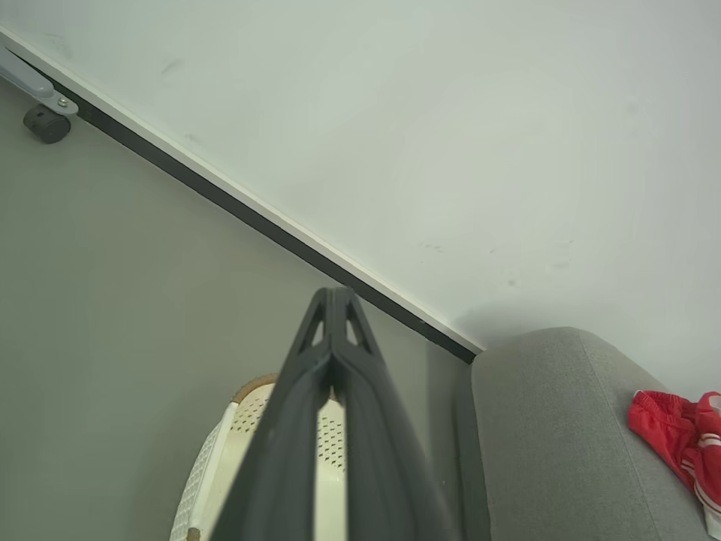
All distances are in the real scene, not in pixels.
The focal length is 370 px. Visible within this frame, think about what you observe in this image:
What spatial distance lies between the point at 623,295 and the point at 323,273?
0.630 m

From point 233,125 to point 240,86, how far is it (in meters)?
0.068

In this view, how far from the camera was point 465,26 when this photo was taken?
51.5 centimetres

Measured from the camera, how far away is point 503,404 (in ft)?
2.156

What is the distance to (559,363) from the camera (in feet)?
2.091

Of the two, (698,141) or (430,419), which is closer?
(698,141)

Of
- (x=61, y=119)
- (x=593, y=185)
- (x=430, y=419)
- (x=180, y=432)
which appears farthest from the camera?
(x=430, y=419)

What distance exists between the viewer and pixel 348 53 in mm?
543

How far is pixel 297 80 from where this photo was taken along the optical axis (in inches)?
22.39

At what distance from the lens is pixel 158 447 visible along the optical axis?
42.0 cm

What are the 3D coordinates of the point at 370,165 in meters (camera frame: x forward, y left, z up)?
(0.647, -0.018, 0.183)

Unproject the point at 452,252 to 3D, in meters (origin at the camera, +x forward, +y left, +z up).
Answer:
(0.746, -0.184, 0.036)

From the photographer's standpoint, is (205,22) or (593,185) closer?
(205,22)

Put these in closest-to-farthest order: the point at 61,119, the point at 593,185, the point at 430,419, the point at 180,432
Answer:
the point at 180,432 → the point at 61,119 → the point at 593,185 → the point at 430,419

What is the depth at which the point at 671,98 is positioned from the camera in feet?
1.801

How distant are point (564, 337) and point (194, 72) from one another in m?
0.778

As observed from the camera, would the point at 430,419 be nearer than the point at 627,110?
No

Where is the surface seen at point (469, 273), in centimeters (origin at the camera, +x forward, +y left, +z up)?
(77.5, -22.7, -0.7)

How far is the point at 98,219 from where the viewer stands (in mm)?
536

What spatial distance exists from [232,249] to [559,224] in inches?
24.05

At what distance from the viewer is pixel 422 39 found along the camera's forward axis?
52.8 cm

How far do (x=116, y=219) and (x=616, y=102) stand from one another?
793 millimetres

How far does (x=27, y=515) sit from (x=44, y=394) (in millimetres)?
125
